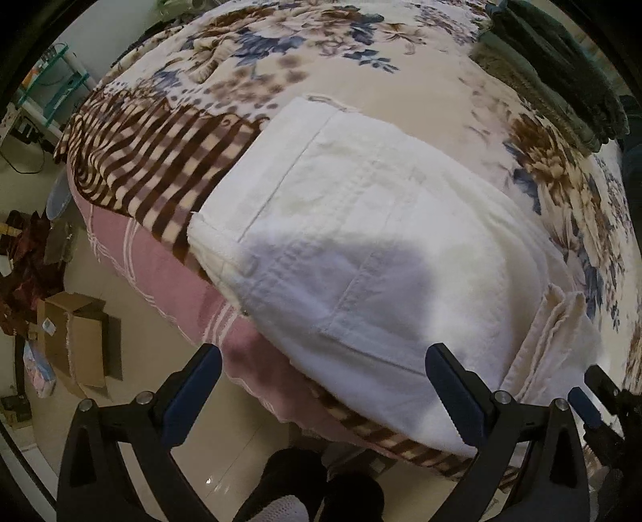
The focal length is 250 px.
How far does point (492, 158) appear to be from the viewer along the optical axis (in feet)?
0.71

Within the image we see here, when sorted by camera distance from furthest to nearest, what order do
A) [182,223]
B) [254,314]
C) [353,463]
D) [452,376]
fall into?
[353,463] > [182,223] > [254,314] > [452,376]

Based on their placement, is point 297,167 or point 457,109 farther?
point 457,109

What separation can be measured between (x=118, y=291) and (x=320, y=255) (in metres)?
0.97

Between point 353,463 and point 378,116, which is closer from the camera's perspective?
point 378,116

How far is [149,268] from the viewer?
0.23 metres

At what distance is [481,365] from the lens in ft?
0.57

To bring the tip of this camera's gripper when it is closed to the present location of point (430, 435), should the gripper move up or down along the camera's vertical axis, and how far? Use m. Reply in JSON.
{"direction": "down", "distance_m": 0.097}

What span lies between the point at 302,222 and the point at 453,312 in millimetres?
135

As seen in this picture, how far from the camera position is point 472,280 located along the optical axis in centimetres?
17.7

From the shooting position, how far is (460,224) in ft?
0.58

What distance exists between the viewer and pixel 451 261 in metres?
0.17

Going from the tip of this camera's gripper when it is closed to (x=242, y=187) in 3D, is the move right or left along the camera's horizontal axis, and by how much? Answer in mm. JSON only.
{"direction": "left", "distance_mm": 56}

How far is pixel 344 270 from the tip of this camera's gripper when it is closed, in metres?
0.05

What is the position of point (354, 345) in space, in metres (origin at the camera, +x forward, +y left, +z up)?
(0.158, -0.024, -0.048)

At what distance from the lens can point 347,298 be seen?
162 mm

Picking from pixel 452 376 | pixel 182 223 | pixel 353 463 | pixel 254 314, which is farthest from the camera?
pixel 353 463

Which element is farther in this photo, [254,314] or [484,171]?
[484,171]

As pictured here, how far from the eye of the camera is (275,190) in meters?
0.17

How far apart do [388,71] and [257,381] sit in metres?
0.41

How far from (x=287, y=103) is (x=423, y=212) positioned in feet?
0.63

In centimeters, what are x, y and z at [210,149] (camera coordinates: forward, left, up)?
(22.0, 11.7, 13.4)

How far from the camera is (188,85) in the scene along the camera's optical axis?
0.24 m

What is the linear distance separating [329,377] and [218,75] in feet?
1.29

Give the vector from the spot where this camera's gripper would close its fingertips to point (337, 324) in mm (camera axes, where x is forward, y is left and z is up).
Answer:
(28, -12, 2)

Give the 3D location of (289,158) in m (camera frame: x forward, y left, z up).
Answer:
(0.172, 0.023, 0.088)

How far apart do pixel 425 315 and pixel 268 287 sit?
11.3cm
